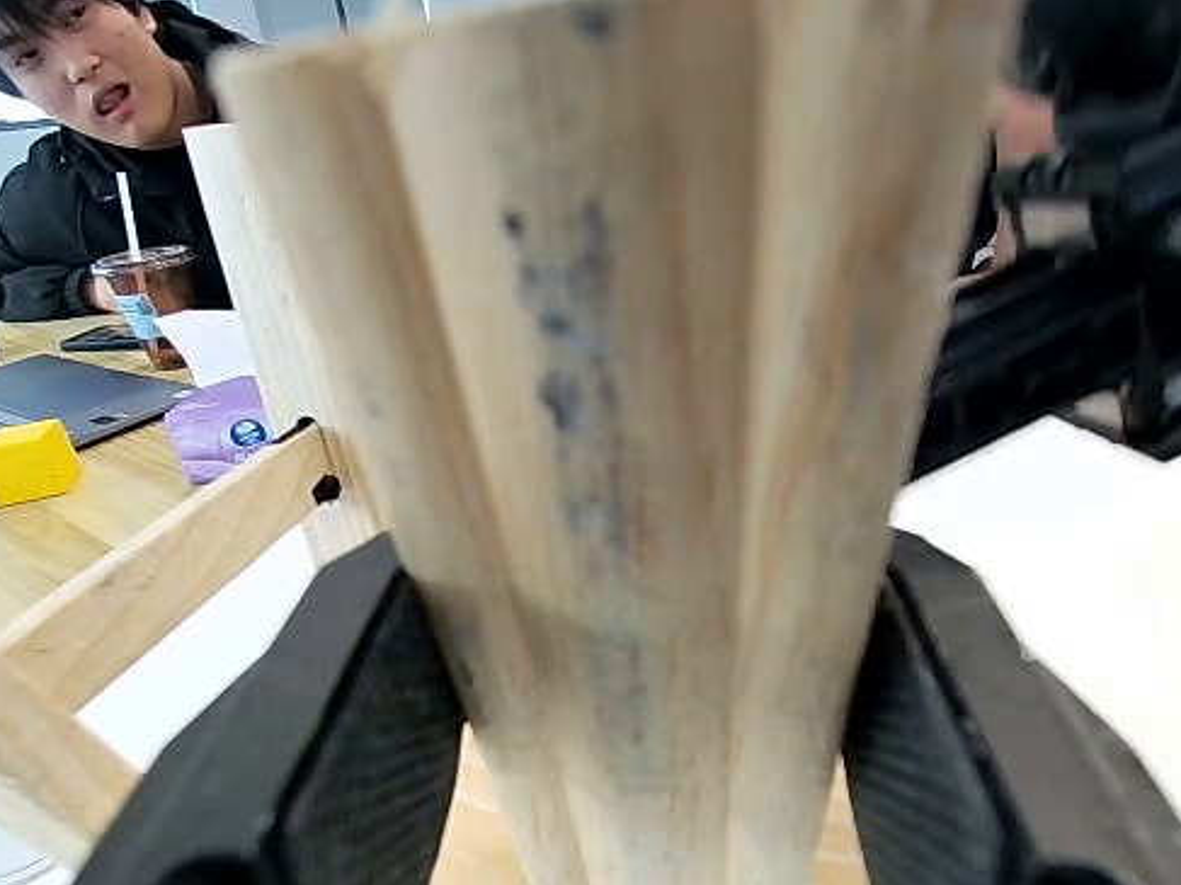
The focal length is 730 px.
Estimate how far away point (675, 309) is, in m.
0.055
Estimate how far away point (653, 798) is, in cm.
8.2
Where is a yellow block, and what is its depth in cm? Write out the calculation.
Location: (23, 464)
Edge pixels: (16, 427), (31, 498)
Span in the image = √((31 − 16)² + (498 − 427)²) = 73 px
True span ≈ 4.8 cm
Depth = focal length × true span ÷ span in the image = 730 × 4.8 ÷ 73 = 48.0 cm
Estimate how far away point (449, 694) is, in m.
0.080
